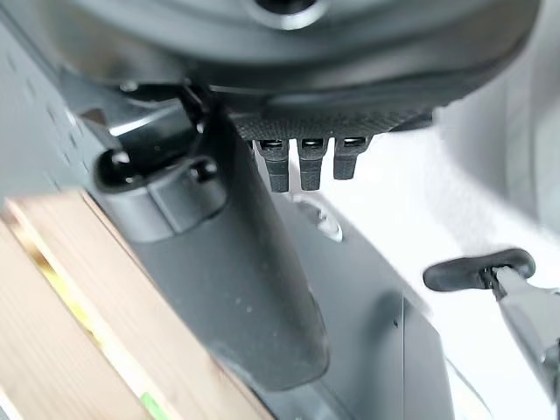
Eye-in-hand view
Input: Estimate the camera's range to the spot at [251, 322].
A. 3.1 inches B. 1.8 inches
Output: A
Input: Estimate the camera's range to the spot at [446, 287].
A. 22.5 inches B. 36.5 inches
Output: A
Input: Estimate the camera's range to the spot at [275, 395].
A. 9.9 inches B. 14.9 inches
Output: A
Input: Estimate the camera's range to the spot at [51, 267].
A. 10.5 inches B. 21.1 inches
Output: A
